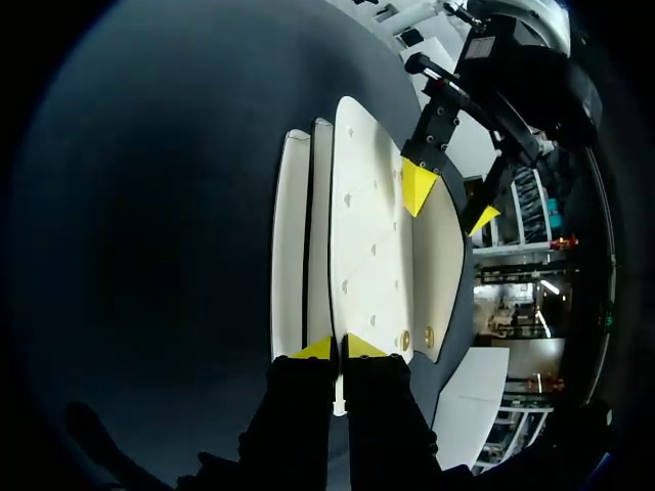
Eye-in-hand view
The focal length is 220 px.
(1) Next: the spot at pixel 241,100 or the spot at pixel 487,321, which is closer to the camera?
Solution: The spot at pixel 241,100
(2) Please tell me the depth of the spot at pixel 302,158 as seen from the camera.
Solution: 16.2cm
(3) Check whether the spot at pixel 204,93 lies at a greater depth than the spot at pixel 444,422. Yes or no?
Solution: No
(4) Range to the spot at pixel 346,193?
Solution: 11.7cm
(5) What's the range from the camera to the spot at pixel 201,206?
Solution: 11.0cm
(6) If I drew a straight line from the spot at pixel 444,422 to the spot at pixel 487,321, how long would it be?
Solution: 363.5cm
